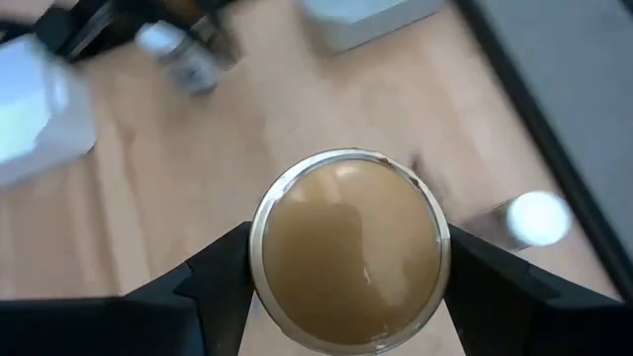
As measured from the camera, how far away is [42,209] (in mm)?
433

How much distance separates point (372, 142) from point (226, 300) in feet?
1.148

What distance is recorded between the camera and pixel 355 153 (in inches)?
3.67

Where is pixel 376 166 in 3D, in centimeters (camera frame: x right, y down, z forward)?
(1.7, -0.4, 9.3)

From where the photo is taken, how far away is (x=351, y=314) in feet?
0.277

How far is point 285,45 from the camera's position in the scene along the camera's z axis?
45.0 centimetres

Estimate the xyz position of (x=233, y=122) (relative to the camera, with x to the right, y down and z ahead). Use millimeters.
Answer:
(-114, -76, 431)

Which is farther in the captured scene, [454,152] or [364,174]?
[454,152]

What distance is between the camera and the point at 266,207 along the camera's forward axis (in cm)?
8.9

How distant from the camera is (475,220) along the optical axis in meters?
0.349

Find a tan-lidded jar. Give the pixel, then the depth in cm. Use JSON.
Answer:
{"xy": [345, 246], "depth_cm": 8.7}

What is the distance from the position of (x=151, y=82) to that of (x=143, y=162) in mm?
121

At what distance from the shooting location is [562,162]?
358mm

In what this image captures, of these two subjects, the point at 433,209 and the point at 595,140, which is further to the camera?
the point at 595,140

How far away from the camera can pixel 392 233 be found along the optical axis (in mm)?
89

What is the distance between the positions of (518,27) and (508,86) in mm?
94

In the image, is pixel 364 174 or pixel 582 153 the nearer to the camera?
pixel 364 174

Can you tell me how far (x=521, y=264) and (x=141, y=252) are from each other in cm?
43.3
